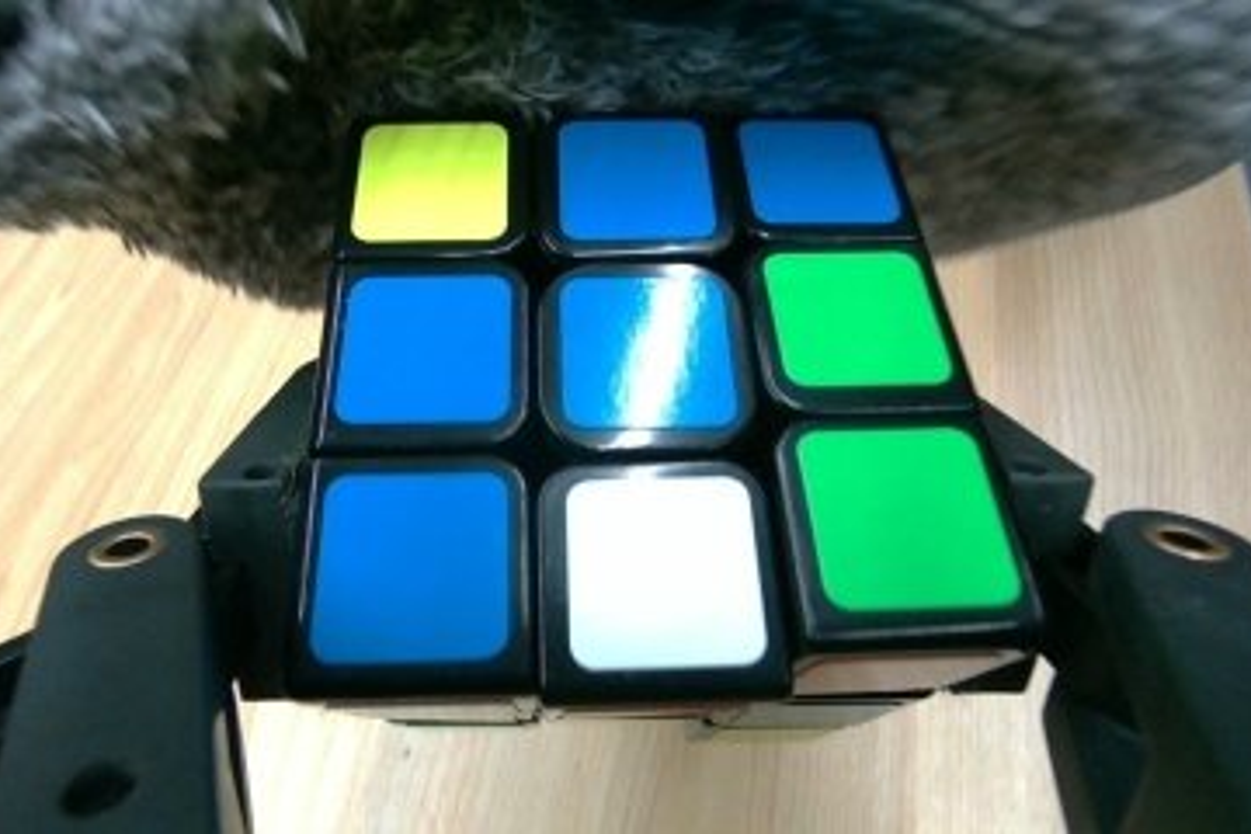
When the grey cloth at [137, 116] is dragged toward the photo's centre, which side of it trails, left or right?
left
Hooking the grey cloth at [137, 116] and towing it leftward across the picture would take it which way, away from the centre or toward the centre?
away from the centre
